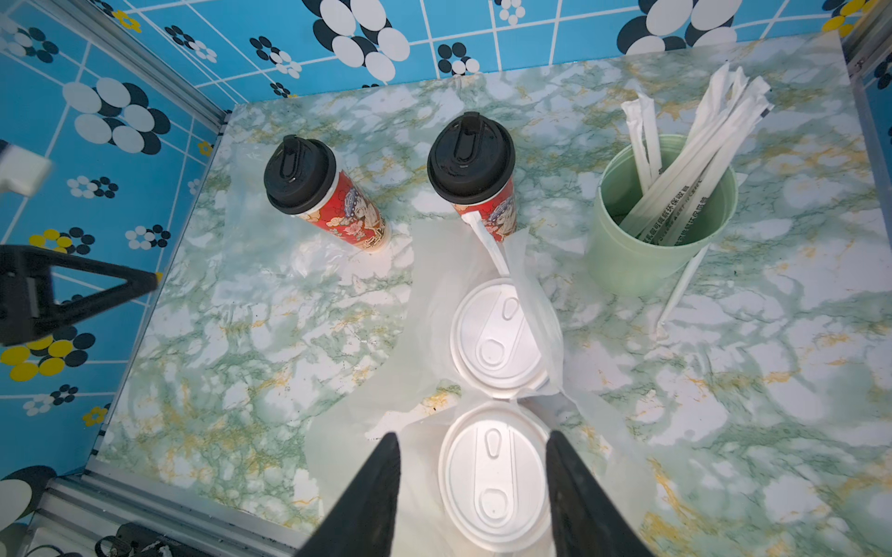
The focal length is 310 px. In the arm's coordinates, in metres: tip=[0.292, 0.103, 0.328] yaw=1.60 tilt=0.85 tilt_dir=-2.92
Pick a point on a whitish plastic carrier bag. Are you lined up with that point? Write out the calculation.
Whitish plastic carrier bag: at (332, 457)
Where the gripper would land if it went straight down: (521, 413)
Offset right in the image ≈ -0.254 m
Offset up in the image ≈ -0.055 m
Image right, in the arm's axes = (cos(yaw), sin(yaw)) = (cos(1.60), sin(1.60)) = (-0.029, 1.000)
Image up, in the arm's axes = (-sin(yaw), cos(yaw)) = (-1.000, -0.029)
Move = offset right × image right + offset up × image up = -0.254 × (-0.029, 1.000) + (-0.055) × (-1.000, -0.029) = (0.062, -0.252) m
New position = tip + move = (0.292, 0.103) + (0.062, -0.252) = (0.354, -0.149) m
Length of the move = √(0.062² + (-0.252)²) = 0.260 m
Lined up (within 0.02 m)? 0.260 ≥ 0.02, so no
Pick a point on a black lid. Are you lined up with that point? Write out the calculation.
Black lid: at (472, 152)
Where the gripper would land if it went straight down: (521, 413)
Offset right in the image ≈ -0.023 m
Offset up in the image ≈ 0.219 m
Image right, in the arm's axes = (cos(yaw), sin(yaw)) = (cos(1.60), sin(1.60)) = (-0.029, 1.000)
Image up, in the arm's axes = (-sin(yaw), cos(yaw)) = (-1.000, -0.029)
Move = offset right × image right + offset up × image up = -0.023 × (-0.029, 1.000) + 0.219 × (-1.000, -0.029) = (-0.218, -0.029) m
New position = tip + move = (0.292, 0.103) + (-0.218, -0.029) = (0.074, 0.074) m
Length of the move = √((-0.218)² + (-0.029)²) = 0.220 m
Lined up (within 0.02 m)? 0.220 ≥ 0.02, so no
